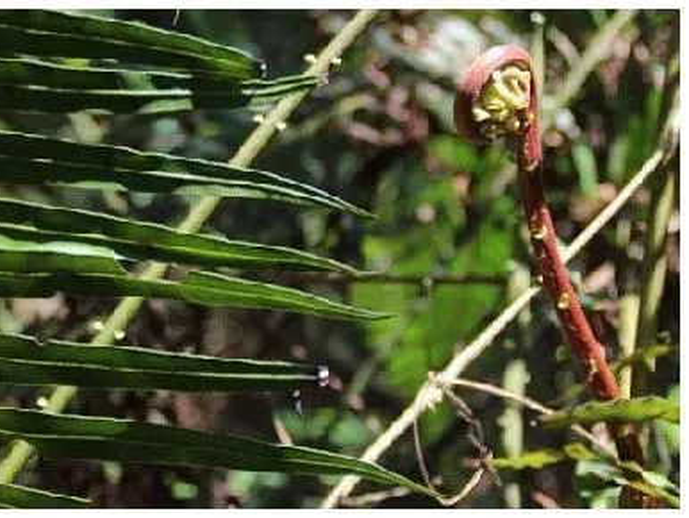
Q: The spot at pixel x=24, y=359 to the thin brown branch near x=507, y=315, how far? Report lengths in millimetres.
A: 178 millimetres
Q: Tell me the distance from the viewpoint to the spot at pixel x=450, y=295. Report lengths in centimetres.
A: 94.1 centimetres
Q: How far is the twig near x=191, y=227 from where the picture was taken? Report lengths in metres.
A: 0.680 metres
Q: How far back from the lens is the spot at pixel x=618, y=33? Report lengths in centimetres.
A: 98.5 centimetres
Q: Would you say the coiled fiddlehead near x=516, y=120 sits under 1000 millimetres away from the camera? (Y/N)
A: Y
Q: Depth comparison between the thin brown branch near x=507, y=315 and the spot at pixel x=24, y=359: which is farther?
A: the thin brown branch near x=507, y=315
